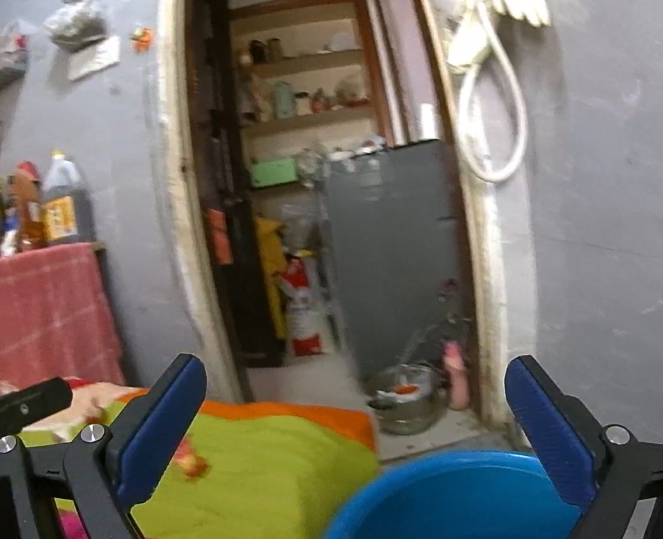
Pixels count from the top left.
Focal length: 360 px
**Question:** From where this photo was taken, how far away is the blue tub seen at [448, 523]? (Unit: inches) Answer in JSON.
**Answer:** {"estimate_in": 13.7}

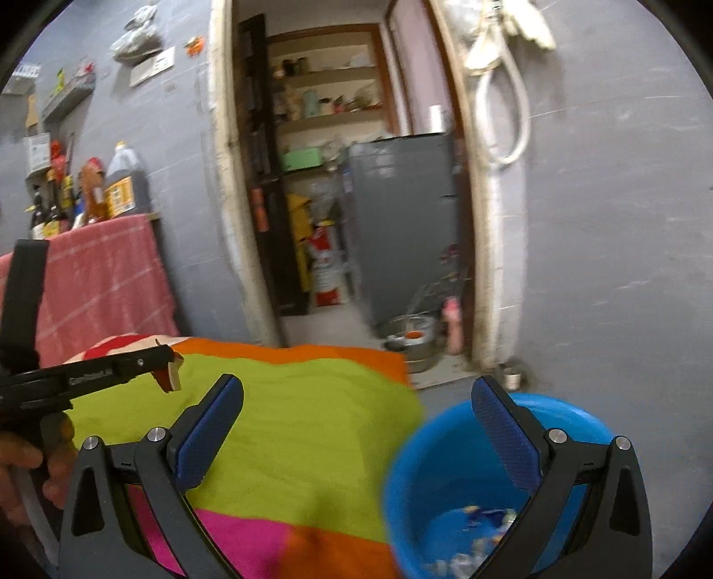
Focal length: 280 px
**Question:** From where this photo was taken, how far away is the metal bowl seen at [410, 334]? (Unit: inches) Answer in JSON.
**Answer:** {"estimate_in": 40.5}

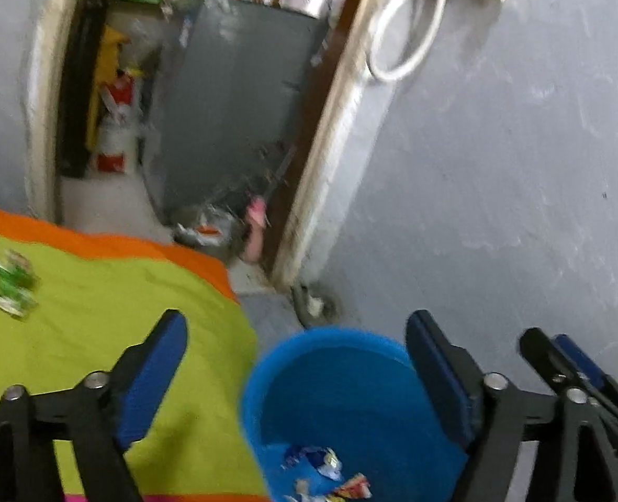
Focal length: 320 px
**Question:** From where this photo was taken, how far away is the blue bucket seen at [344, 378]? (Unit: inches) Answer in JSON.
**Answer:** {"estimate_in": 15.6}

